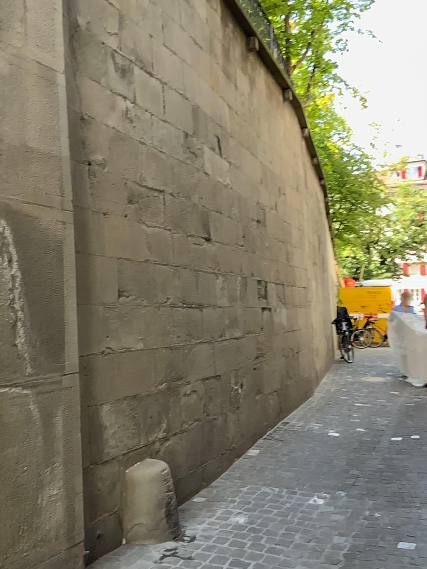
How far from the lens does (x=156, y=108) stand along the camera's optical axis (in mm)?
4884

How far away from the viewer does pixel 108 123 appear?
4191 millimetres

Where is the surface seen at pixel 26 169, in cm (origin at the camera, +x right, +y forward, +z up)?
(-94, 328, 58)

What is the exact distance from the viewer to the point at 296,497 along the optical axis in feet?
15.7

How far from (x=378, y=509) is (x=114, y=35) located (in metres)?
3.67

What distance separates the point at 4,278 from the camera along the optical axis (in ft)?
10.2

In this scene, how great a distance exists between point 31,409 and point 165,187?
7.30 ft

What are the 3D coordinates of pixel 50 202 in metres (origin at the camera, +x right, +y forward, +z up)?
(-0.86, 3.44, 0.43)

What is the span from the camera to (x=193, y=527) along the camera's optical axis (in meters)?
4.26

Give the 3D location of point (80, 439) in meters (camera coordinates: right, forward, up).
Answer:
(-0.75, 3.69, -0.88)

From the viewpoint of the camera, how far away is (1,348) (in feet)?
10.1

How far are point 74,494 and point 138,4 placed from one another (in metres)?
3.42

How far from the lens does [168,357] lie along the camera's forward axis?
4.77 metres

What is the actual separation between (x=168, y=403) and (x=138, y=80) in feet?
7.63

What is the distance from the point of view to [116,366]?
4.12m

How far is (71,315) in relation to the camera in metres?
3.52
